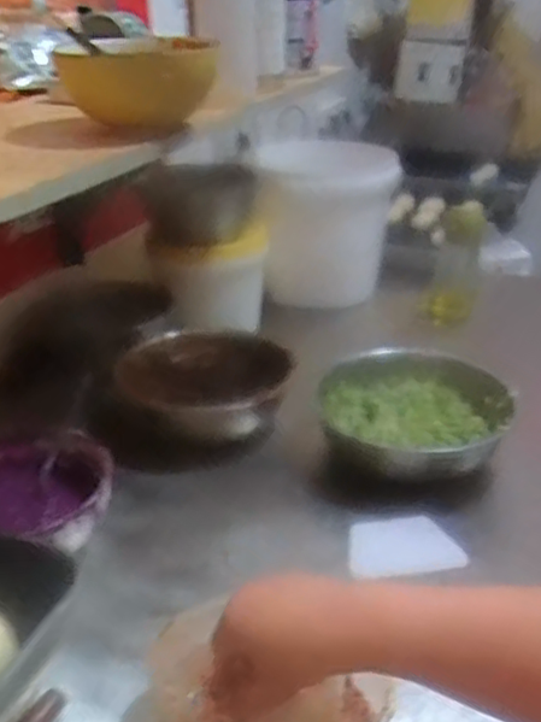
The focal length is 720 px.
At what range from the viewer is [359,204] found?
1232 mm

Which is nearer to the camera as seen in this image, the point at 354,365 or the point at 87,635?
the point at 87,635

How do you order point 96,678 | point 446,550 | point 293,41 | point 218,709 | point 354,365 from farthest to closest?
point 293,41 → point 354,365 → point 446,550 → point 96,678 → point 218,709

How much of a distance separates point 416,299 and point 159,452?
2.052 feet

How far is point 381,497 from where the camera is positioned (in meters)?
0.84

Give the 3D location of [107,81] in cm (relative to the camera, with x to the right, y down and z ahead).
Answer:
(-14.5, -24.9, 65.9)

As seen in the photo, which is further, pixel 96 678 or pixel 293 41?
pixel 293 41

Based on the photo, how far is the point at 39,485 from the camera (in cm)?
73.9

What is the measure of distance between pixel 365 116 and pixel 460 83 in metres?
0.33

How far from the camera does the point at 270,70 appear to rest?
957 millimetres

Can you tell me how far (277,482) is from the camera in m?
0.81

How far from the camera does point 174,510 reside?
755mm

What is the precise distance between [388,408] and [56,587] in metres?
0.53

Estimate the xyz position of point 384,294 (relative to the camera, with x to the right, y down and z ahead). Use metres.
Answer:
(0.208, -0.119, 1.317)

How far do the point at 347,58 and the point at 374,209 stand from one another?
4.526 ft

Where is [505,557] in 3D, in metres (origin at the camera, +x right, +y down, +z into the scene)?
(0.232, 0.194, 0.701)

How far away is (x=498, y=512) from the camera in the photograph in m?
0.94

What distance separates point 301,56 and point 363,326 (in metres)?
0.49

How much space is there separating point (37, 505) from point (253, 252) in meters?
0.57

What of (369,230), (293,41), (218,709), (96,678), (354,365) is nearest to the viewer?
(218,709)

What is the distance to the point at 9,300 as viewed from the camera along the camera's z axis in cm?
105.2

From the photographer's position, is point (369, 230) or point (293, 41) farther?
point (369, 230)

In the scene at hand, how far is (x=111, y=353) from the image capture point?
3.411ft
